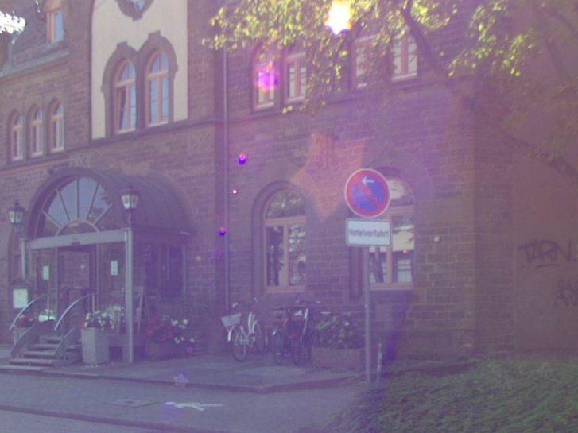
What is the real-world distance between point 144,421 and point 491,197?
808 cm

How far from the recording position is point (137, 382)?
14135mm

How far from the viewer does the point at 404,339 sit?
15756 millimetres

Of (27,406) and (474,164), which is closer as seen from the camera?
(27,406)

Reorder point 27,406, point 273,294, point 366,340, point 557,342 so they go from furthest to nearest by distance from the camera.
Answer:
1. point 273,294
2. point 557,342
3. point 366,340
4. point 27,406

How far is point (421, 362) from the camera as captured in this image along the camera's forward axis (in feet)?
50.1

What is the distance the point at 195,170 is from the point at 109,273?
13.0ft

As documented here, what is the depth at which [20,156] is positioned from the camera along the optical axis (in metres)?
23.2

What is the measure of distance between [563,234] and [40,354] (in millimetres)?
11269

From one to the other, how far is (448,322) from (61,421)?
24.8ft

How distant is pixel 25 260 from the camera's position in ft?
75.0

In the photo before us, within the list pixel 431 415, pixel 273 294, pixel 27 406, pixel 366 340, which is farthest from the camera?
pixel 273 294

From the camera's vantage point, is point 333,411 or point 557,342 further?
point 557,342

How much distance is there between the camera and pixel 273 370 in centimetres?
1466

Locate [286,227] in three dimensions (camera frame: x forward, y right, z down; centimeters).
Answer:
(1782, -8, 25)

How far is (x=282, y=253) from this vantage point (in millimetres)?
17728

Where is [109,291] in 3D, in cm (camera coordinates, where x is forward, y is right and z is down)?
(2024, -469, 190)

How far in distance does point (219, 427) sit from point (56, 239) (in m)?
9.49

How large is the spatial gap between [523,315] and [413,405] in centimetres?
718

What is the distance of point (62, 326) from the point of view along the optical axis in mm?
18459

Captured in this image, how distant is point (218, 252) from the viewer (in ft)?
59.6

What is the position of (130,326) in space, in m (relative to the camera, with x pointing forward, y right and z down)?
(19.51, -3.98, 2.68)

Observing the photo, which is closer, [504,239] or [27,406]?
[27,406]
